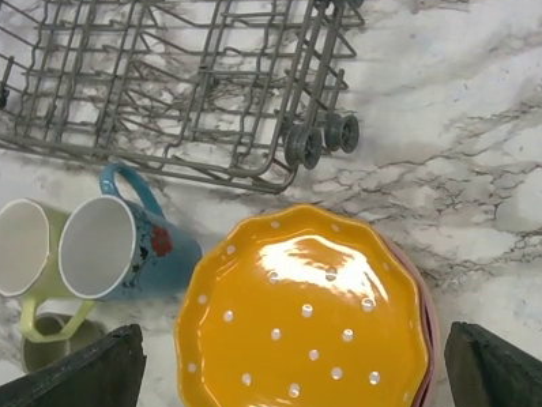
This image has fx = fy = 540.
Drag the yellow mug seen at 22,238 horizontally toward the nearest side edge of the frame. Which of its sides is at the front, left or right?
Answer:
left
If the round blue ceramic mug seen at 101,236 were pushed sideways toward the image's middle, would it go right or left?
Answer:
right
